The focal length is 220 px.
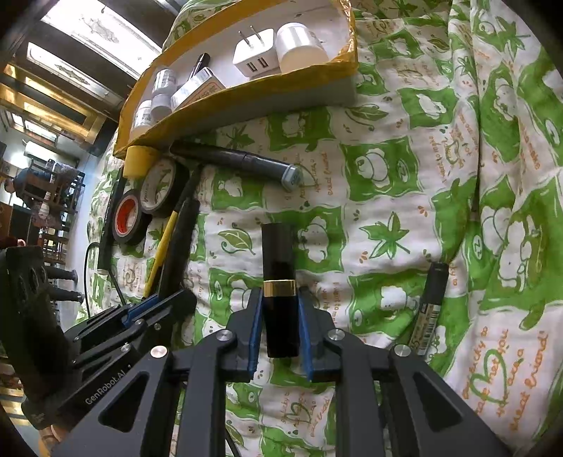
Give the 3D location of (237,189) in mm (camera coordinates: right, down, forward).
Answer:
(-29, -31, 140)

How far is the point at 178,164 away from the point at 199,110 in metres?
0.055

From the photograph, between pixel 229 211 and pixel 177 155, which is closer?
pixel 229 211

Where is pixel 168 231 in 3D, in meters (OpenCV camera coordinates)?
(-0.093, -0.004, 0.162)

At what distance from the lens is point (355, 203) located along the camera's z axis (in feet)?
0.368

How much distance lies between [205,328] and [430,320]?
13.3 centimetres

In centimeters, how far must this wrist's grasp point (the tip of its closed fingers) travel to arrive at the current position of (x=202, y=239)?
6.9

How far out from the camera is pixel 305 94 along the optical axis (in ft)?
0.371

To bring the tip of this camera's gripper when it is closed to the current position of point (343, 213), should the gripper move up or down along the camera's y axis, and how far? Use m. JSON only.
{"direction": "up", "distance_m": 0.049}

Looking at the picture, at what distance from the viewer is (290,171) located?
0.362ft

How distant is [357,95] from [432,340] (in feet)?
0.497

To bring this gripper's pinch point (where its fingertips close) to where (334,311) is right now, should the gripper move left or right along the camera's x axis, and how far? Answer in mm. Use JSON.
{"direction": "right", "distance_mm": 26}

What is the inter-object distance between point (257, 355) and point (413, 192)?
4.27 inches

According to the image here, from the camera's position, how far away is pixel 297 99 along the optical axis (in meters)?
0.119

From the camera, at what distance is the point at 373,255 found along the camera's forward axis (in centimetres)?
10.3

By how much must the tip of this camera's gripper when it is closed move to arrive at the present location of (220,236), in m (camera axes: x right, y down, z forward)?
(-0.042, -0.037, 0.011)

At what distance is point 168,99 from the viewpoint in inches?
7.41

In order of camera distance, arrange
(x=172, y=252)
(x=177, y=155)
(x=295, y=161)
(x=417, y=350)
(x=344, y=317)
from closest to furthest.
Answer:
1. (x=417, y=350)
2. (x=344, y=317)
3. (x=295, y=161)
4. (x=172, y=252)
5. (x=177, y=155)

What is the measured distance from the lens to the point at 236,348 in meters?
0.073

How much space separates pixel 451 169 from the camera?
3.18 inches

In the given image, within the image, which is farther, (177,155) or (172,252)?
(177,155)

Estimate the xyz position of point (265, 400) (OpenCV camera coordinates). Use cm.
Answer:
(-1.0, 10.1, 10.6)

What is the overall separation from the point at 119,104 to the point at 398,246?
2.676 meters

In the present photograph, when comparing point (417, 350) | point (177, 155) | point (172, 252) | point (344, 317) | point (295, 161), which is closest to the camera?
point (417, 350)

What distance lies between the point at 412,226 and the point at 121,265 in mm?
258

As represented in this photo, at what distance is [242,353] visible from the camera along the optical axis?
7.0 cm

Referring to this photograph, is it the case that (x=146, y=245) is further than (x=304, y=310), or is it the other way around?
(x=146, y=245)
